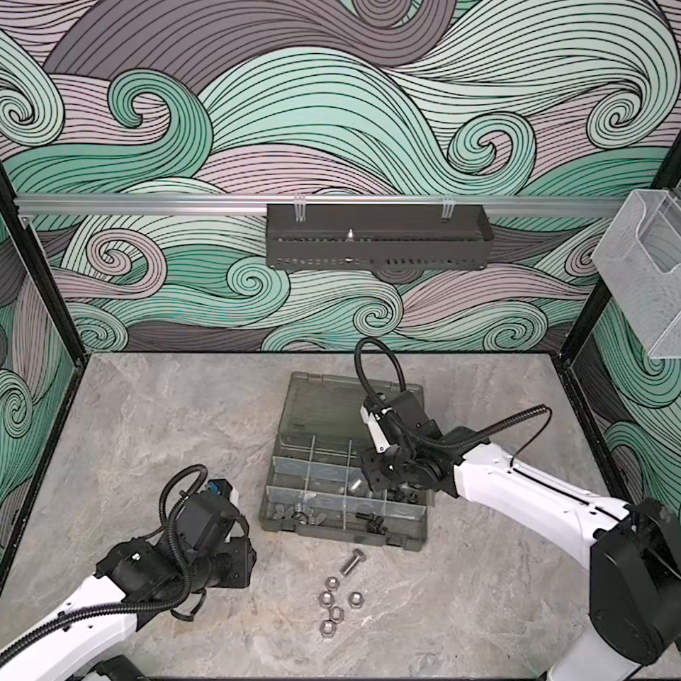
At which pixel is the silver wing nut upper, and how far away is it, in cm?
(304, 514), 95.4 cm
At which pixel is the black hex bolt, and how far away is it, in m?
(375, 524), 0.939 m
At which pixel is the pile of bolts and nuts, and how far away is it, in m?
(328, 629), 0.835 m
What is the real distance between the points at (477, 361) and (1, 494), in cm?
105.7
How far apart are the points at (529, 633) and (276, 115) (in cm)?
95.0
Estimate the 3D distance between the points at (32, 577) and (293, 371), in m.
0.66
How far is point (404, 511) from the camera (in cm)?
94.6
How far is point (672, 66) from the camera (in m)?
0.81
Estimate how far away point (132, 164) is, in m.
0.93
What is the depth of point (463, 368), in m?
1.21
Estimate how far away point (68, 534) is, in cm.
94.1
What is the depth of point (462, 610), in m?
0.86
